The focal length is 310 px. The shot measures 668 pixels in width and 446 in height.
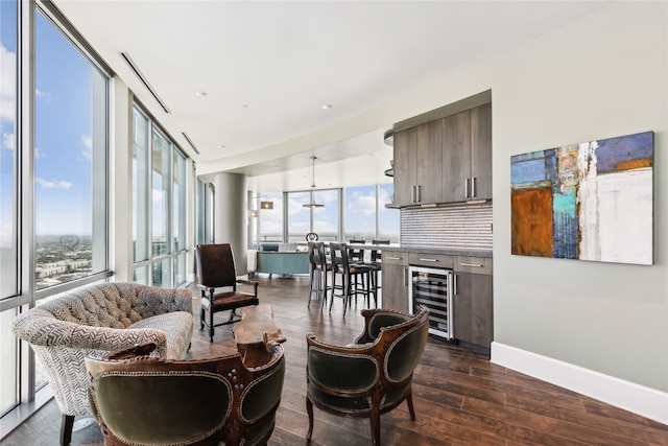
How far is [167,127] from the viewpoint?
5281mm

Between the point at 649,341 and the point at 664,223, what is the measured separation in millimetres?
844

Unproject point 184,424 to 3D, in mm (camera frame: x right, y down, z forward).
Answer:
(-583, 784, 1191)

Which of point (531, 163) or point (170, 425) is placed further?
point (531, 163)

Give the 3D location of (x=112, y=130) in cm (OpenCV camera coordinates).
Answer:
(-265, -111, 365)

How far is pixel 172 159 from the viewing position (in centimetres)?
621

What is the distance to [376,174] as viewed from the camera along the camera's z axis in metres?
9.66

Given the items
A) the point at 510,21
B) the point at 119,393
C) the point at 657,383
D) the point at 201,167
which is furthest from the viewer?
the point at 201,167

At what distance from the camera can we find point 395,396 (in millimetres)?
1855

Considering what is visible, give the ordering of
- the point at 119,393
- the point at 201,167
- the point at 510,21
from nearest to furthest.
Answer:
the point at 119,393, the point at 510,21, the point at 201,167

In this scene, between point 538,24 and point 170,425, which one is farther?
point 538,24

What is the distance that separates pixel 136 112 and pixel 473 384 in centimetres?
528

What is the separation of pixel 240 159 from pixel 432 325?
5531mm

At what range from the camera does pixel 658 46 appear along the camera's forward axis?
215cm

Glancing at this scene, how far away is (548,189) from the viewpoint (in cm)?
265

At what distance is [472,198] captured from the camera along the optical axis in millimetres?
3557

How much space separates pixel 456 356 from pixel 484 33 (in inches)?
122

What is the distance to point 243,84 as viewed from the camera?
361 cm

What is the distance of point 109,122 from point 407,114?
3.63 metres

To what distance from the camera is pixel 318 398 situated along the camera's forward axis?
1.87 metres

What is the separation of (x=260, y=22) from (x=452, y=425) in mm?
3348

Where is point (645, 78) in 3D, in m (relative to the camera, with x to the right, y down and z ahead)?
(2.24, -1.04, 2.20)
